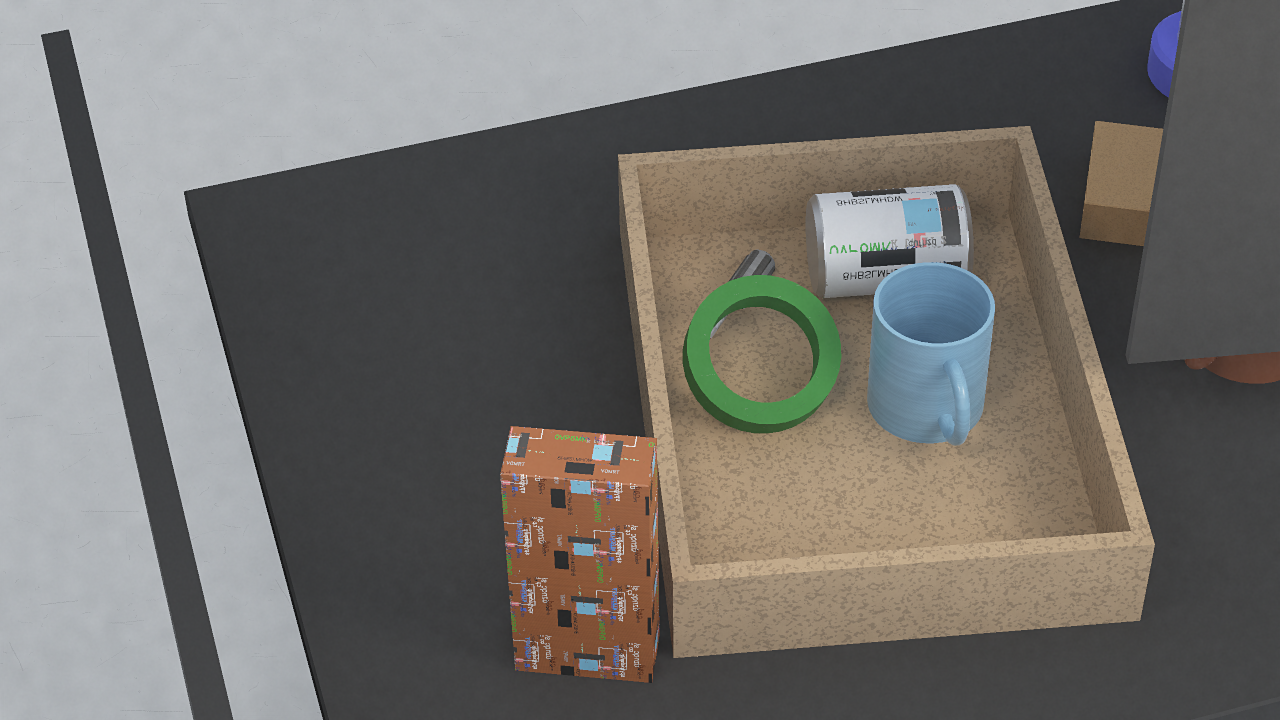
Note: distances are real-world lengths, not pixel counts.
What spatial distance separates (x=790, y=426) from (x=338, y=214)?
1.310 ft

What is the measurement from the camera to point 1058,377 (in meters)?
1.824

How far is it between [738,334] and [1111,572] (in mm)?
349

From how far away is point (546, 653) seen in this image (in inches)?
65.01

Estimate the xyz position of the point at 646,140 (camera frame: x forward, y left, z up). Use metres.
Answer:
(2.025, -0.005, 0.168)

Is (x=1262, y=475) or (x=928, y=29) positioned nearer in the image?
(x=1262, y=475)

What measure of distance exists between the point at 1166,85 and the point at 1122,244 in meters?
0.173

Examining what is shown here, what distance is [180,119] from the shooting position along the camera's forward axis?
3455 mm

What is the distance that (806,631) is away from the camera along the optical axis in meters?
1.667

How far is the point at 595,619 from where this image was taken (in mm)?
1621

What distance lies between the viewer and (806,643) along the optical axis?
65.97 inches

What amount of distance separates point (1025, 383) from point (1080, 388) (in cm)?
8.1

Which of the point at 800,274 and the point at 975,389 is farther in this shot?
the point at 800,274

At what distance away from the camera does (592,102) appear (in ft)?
11.377

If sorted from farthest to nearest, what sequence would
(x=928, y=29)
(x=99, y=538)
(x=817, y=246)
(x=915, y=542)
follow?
(x=928, y=29) > (x=99, y=538) > (x=817, y=246) > (x=915, y=542)

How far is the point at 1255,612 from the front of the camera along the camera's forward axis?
5.556ft

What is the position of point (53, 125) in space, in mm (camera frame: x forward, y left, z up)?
(3450, 766, 306)
